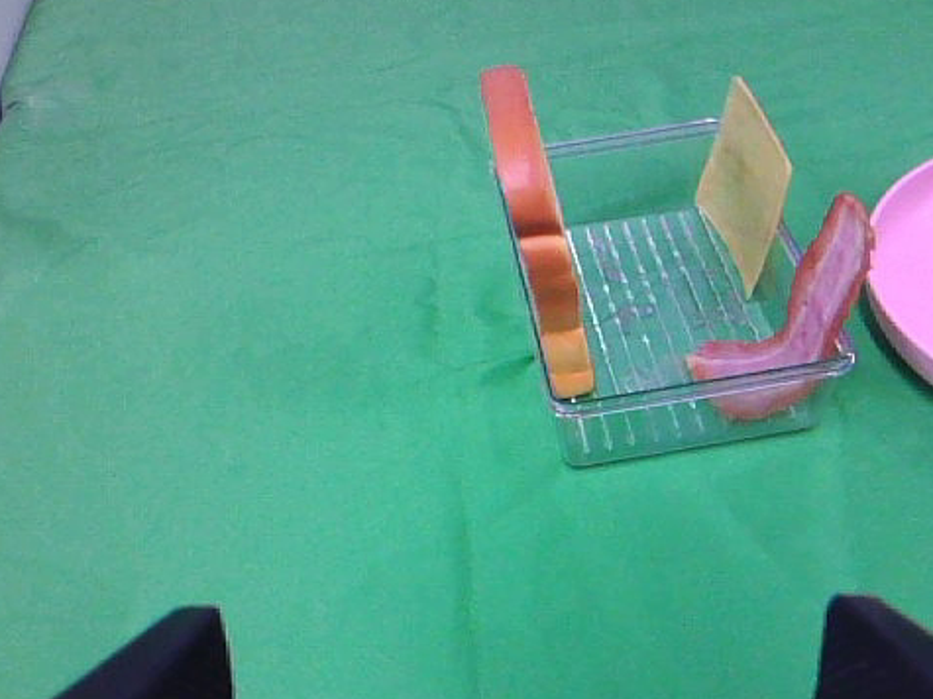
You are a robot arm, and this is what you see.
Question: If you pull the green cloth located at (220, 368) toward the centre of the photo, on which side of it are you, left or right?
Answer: right

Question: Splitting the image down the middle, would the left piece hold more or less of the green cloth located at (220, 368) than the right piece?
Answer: more

